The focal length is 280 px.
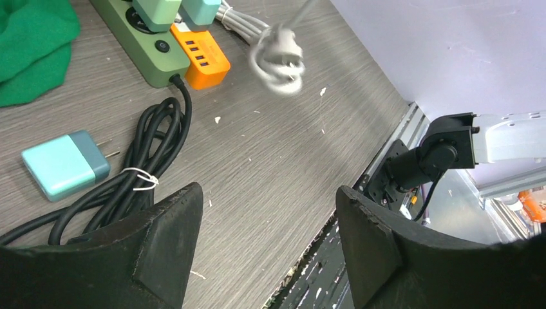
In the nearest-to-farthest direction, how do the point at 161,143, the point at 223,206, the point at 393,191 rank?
the point at 161,143 → the point at 223,206 → the point at 393,191

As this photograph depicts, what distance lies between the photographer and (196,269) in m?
0.256

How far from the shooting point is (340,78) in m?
0.554

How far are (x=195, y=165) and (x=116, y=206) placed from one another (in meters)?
0.092

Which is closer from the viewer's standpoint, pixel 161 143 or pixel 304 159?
pixel 161 143

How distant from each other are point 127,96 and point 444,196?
621 millimetres

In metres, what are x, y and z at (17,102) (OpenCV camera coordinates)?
(-0.207, -0.044, 0.224)

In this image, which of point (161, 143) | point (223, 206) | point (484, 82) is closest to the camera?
point (161, 143)

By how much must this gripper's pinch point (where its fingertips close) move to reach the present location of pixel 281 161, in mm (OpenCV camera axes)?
(14, -11, 224)

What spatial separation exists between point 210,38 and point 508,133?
1.300ft

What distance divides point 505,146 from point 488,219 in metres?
0.423

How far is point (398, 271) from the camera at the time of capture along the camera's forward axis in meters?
0.075

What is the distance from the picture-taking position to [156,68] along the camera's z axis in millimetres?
287

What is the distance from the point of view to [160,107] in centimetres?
27.8

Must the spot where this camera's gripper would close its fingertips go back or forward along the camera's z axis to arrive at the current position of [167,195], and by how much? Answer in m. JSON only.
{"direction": "forward", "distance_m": 0.120}

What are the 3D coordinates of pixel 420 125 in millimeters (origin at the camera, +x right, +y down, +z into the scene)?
(362, -77, 679)

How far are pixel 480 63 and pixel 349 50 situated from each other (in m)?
0.284

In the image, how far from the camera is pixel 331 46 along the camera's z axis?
590 millimetres

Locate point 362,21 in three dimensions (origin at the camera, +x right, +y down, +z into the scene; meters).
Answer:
(0.222, -0.335, 0.686)

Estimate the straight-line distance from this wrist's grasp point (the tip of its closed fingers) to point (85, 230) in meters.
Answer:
0.154

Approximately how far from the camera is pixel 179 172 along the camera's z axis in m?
0.286

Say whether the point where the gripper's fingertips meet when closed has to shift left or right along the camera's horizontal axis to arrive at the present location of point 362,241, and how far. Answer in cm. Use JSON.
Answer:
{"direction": "right", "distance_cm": 3.6}

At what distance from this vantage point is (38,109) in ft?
0.776

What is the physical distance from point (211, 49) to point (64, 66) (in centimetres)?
15.3

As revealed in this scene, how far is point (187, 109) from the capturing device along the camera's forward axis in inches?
11.46

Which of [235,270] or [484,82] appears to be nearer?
[235,270]

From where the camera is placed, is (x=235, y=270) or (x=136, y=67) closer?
(x=235, y=270)
